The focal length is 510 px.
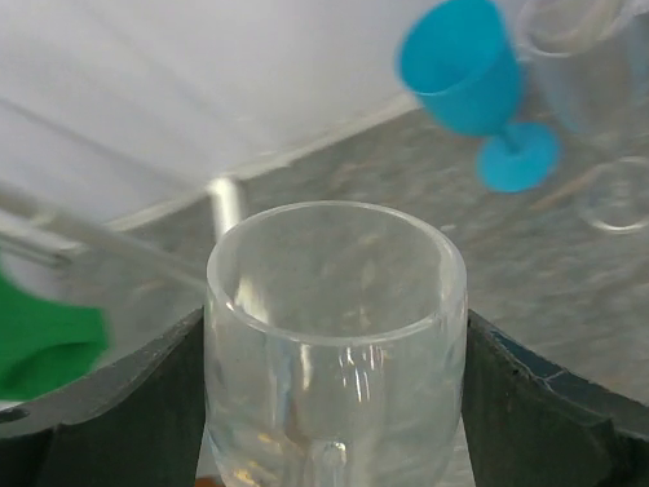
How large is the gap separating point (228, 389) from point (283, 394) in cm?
1.5

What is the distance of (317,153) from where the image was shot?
0.639 metres

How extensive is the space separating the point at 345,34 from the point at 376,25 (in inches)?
1.23

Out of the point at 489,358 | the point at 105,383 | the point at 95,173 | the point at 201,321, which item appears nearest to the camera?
the point at 105,383

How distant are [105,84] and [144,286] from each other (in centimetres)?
30.3

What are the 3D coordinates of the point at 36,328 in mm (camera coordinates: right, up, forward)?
(-324, -97, 571)

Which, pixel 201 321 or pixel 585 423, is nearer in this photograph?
pixel 585 423

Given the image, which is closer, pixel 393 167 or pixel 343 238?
pixel 343 238

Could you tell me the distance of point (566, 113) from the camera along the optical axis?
0.298 meters

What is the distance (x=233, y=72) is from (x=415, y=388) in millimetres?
493

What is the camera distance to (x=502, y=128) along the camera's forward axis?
0.404 m

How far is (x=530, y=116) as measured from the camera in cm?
48.4

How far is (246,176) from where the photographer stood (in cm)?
69.3

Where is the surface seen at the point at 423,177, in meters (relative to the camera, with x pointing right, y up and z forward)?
(0.104, 0.069, 0.531)

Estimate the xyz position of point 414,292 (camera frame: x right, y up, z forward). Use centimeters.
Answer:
(2.6, -1.4, 14.3)

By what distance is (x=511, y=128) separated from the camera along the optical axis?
0.488 m

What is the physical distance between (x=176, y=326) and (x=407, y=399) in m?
0.060

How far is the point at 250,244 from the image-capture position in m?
0.140

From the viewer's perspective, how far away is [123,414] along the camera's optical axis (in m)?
0.083

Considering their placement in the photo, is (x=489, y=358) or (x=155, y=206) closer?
(x=489, y=358)

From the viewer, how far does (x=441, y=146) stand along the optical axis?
0.532 m

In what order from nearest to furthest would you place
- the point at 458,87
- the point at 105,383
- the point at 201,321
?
the point at 105,383
the point at 201,321
the point at 458,87

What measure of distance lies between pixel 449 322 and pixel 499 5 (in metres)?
0.456
